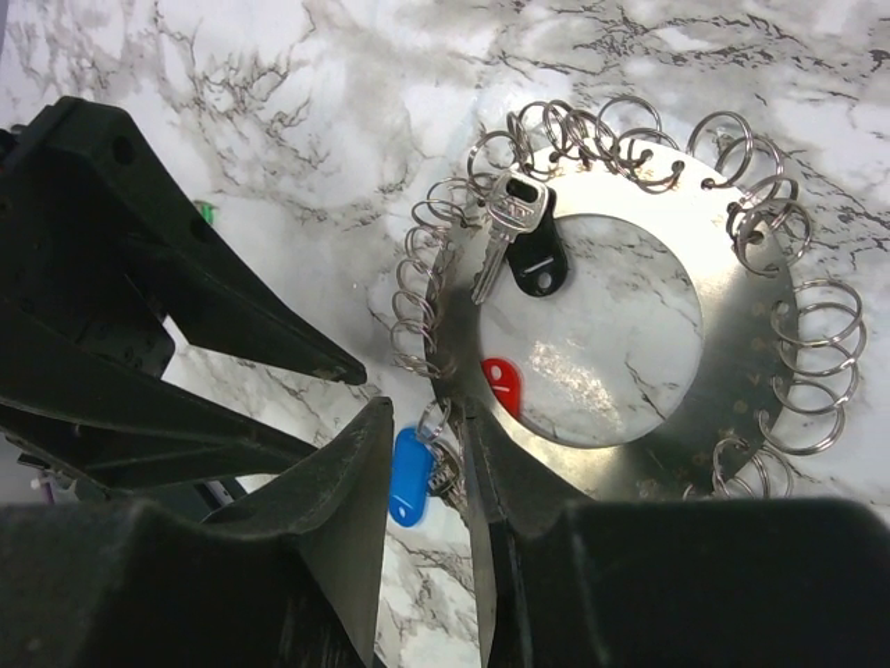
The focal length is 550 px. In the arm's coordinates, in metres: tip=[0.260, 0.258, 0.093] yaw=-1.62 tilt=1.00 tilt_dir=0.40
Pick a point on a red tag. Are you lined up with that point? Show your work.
Red tag: pixel (502, 375)
Spot straight below the gripper: (547, 384)
Gap right in the image ≈ -0.018 m
Gap up in the image ≈ 0.003 m
Image right, in the arm's axes = (cos(yaw), sin(yaw)) = (cos(-1.62), sin(-1.62)) = (-0.049, -0.999)
Image up, in the arm's axes = (-sin(yaw), cos(yaw)) = (0.999, -0.049)
Move = gap right * image right + gap up * image up = -0.018 * (-0.049, -0.999) + 0.003 * (0.999, -0.049) = (0.004, 0.018) m
Goal = tip + move = (0.260, 0.258) + (0.004, 0.018) = (0.264, 0.276) m
Distance to move = sqrt(0.004^2 + 0.018^2) = 0.018 m
Lined up (within 0.02 m)? 0.018 < 0.02, so yes
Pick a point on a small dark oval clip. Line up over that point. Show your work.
Small dark oval clip: pixel (536, 256)
Spot straight below the gripper: (547, 384)
Gap right in the image ≈ 0.000 m
Gap up in the image ≈ 0.049 m
Image right, in the arm's axes = (cos(yaw), sin(yaw)) = (cos(-1.62), sin(-1.62)) = (-0.049, -0.999)
Image up, in the arm's axes = (-sin(yaw), cos(yaw)) = (0.999, -0.049)
Move = gap right * image right + gap up * image up = 0.000 * (-0.049, -0.999) + 0.049 * (0.999, -0.049) = (0.049, -0.002) m
Goal = tip + move = (0.260, 0.258) + (0.049, -0.002) = (0.309, 0.256) m
Distance to move = sqrt(0.049^2 + (-0.002)^2) = 0.049 m
Lined up to begin with (within 0.02 m)? 0.049 >= 0.02, so no
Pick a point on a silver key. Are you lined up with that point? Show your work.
Silver key: pixel (518, 201)
Spot straight below the gripper: (547, 384)
Gap right in the image ≈ -0.007 m
Gap up in the image ≈ 0.071 m
Image right, in the arm's axes = (cos(yaw), sin(yaw)) = (cos(-1.62), sin(-1.62)) = (-0.049, -0.999)
Image up, in the arm's axes = (-sin(yaw), cos(yaw)) = (0.999, -0.049)
Move = gap right * image right + gap up * image up = -0.007 * (-0.049, -0.999) + 0.071 * (0.999, -0.049) = (0.071, 0.004) m
Goal = tip + move = (0.260, 0.258) + (0.071, 0.004) = (0.331, 0.262) m
Distance to move = sqrt(0.071^2 + 0.004^2) = 0.071 m
Lined up (within 0.02 m)? 0.071 >= 0.02, so no
